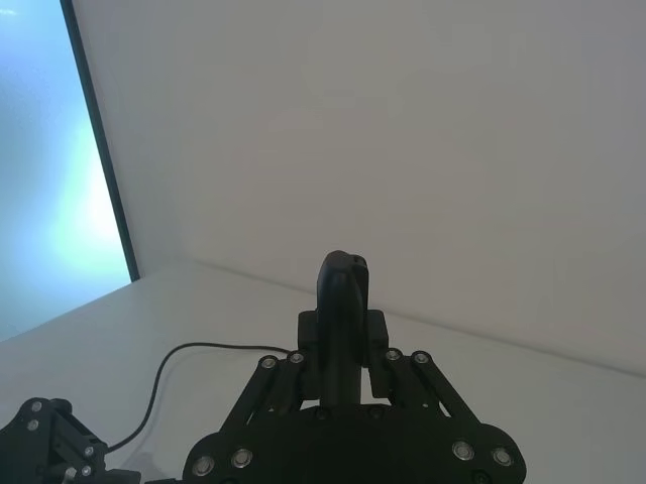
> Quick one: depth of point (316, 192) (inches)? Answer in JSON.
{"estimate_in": 24.9}
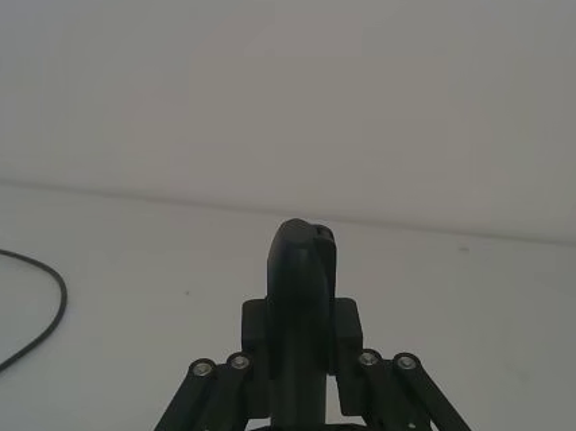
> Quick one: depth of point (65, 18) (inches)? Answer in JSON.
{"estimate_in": 21.5}
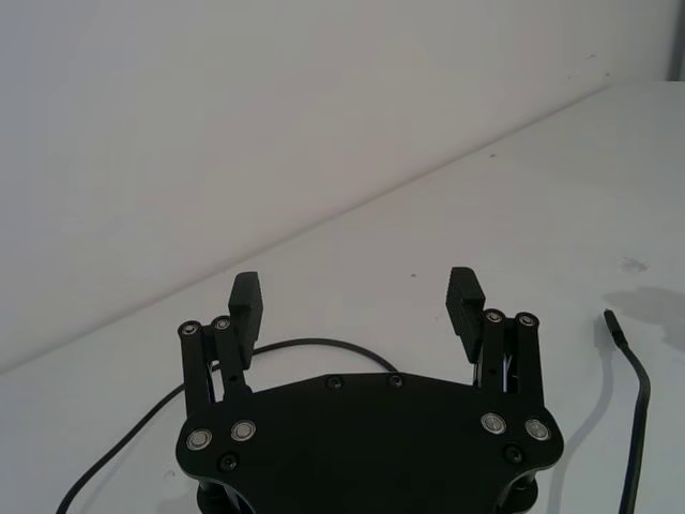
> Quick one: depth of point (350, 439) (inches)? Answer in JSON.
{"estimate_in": 3.8}
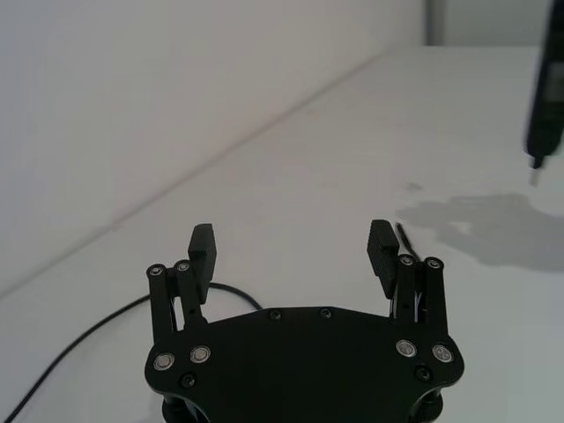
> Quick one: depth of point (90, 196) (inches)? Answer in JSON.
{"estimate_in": 17.8}
